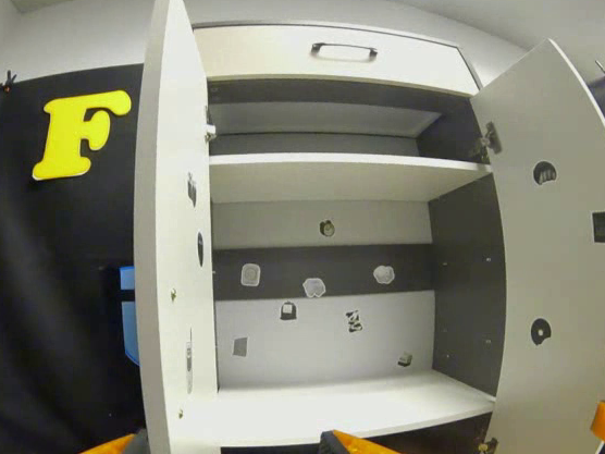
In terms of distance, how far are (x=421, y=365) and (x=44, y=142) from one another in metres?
1.15

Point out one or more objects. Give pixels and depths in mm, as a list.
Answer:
- dark handle (317, 49): 445 mm
- white shoe cabinet (337, 174): 564 mm

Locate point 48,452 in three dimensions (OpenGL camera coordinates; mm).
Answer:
(-622, -644, -525)

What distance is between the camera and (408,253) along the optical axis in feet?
2.51

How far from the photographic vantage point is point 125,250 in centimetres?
72.1

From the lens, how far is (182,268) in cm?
25.1

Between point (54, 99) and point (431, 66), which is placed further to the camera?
point (54, 99)

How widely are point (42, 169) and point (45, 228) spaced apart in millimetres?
183

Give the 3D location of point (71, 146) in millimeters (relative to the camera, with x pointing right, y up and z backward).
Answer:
(-574, 262, -734)

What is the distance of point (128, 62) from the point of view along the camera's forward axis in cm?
83.9

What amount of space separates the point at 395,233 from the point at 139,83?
799mm

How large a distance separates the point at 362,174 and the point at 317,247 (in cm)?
22.9

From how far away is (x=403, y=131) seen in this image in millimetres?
757

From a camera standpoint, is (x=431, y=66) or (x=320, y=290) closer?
(x=431, y=66)

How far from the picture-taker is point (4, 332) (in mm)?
572

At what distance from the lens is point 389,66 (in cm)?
47.4

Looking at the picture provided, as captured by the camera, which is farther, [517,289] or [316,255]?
[316,255]

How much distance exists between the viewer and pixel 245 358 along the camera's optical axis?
2.129 feet
